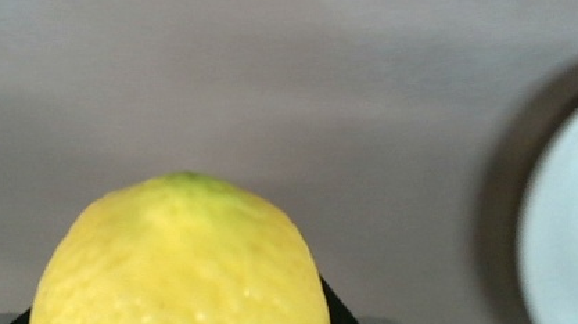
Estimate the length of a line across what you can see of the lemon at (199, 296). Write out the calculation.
Real span: about 5.9 cm
Opposite edges: (35, 296), (323, 296)
Span in the image = 323 - 35 = 288 px
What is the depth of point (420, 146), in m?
0.282
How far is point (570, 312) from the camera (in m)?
0.284
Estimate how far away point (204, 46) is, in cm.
26.6
